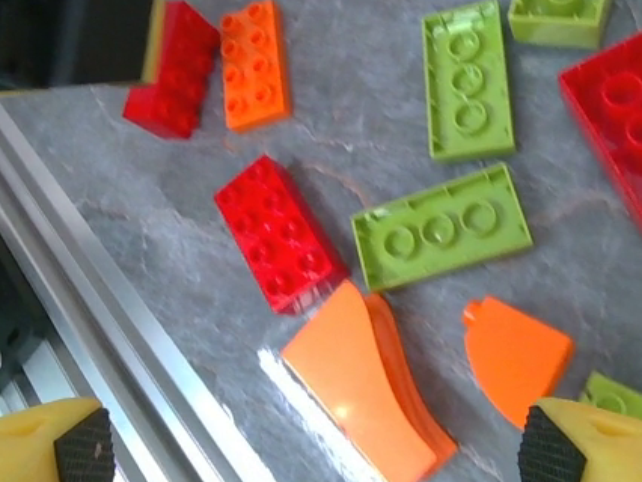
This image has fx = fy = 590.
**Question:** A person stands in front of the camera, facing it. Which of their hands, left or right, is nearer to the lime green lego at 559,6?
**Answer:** left

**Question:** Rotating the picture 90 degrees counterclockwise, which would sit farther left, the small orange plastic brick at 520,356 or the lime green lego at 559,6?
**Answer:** the lime green lego

